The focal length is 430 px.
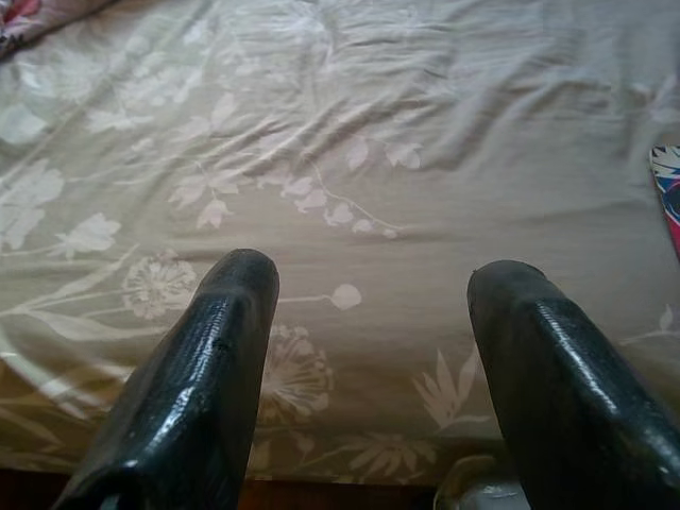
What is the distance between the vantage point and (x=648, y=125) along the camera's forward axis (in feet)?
1.26

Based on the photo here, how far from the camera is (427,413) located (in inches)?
12.11

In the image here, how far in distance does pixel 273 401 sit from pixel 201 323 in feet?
0.87

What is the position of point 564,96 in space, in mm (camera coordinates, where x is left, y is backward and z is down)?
(-219, -411, -154)

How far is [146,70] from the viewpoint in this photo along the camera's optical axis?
483 millimetres

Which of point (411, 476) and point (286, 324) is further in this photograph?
point (411, 476)

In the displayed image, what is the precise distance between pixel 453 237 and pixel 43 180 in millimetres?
379

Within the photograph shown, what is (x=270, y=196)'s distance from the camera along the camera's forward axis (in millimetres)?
377

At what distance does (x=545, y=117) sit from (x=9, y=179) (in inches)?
20.08

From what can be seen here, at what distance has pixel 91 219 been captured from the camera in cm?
37.6

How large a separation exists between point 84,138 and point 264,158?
19.0 cm

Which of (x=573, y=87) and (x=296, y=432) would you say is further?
(x=573, y=87)

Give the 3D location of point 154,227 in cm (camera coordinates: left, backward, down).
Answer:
(16.0, -36.8, -2.3)

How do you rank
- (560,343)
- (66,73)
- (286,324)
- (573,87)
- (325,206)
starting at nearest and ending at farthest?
(560,343) → (286,324) → (325,206) → (573,87) → (66,73)

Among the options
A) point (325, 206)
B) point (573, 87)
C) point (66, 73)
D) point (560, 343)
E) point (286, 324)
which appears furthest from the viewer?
point (66, 73)

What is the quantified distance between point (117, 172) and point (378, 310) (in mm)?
281

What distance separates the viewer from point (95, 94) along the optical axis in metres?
0.46

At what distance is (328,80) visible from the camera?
0.45 meters

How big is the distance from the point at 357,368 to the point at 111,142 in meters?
0.33

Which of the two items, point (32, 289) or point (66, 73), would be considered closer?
point (32, 289)

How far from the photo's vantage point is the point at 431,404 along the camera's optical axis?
305 millimetres

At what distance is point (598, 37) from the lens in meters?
0.46

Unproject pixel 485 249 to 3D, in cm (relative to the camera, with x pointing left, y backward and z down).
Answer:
(-11.3, -33.3, -0.4)
